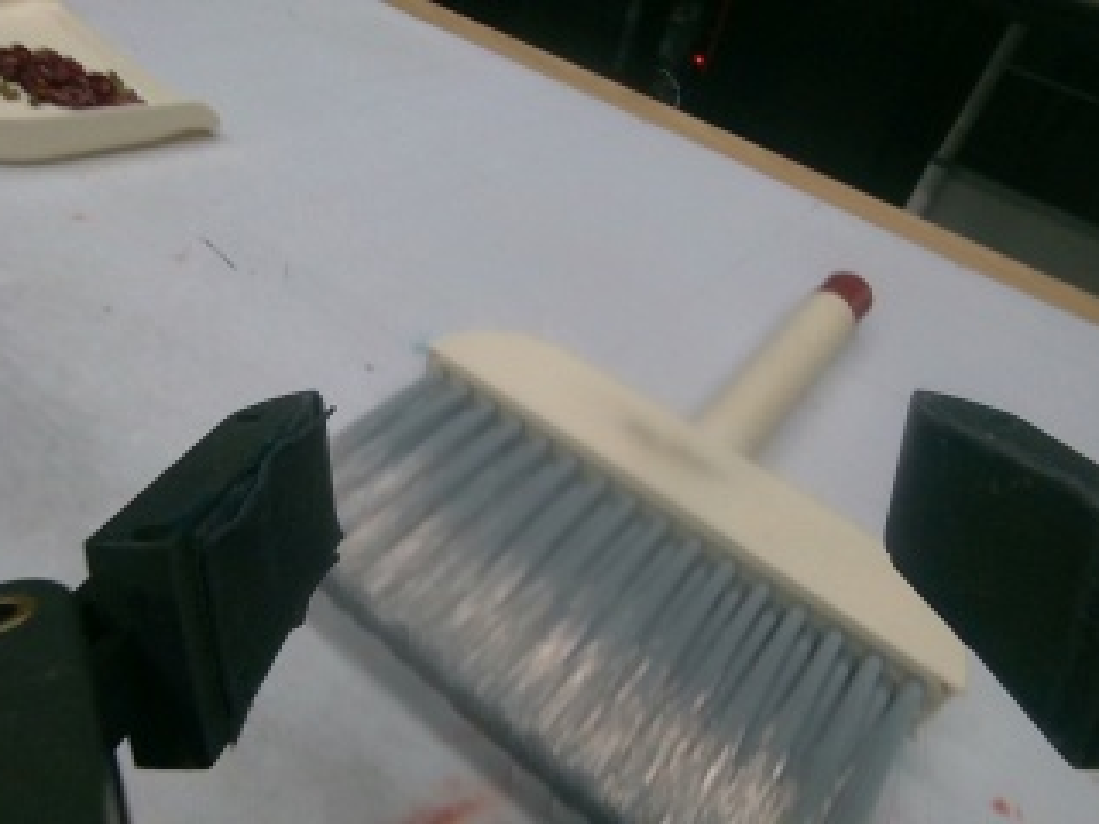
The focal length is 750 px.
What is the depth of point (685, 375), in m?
0.27
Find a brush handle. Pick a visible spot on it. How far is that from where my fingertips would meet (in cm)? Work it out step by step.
Where the fingertips would meet: pixel (610, 455), depth ≈ 11.2 cm
Brush handle: pixel (743, 417), depth ≈ 23.0 cm
Ahead = object depth − fingertip depth = 23.0 − 11.2 = 11.8 cm
Right of the fingertips ≈ 5.0 cm
Down from the fingertips ≈ -0.5 cm
Distance = √(ahead² + right² + down²) = √(11.8² + 5.0² + (-0.5)²) = 12.8 cm
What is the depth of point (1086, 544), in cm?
6.9
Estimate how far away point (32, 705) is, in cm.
5.2
